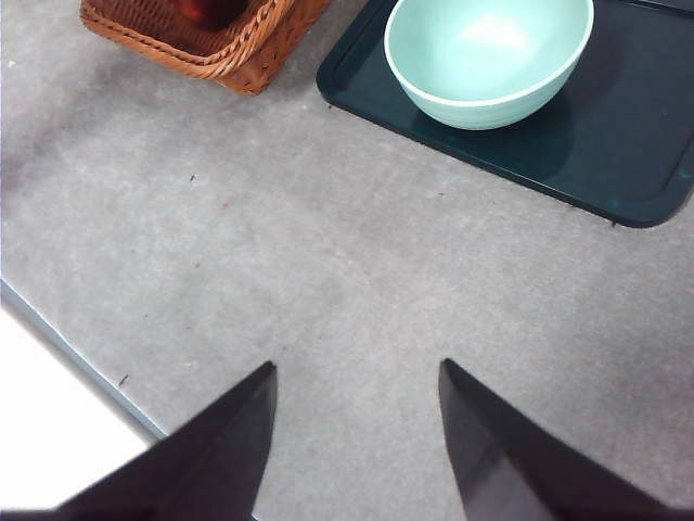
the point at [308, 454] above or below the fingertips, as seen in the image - below
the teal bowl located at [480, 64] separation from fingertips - 29.5 centimetres
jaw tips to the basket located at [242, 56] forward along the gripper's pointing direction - 26.4 centimetres
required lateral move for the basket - left
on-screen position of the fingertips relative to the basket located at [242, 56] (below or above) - below
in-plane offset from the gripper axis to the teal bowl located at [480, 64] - right: 8.9 centimetres, up: 7.5 centimetres
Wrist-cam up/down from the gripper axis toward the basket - up
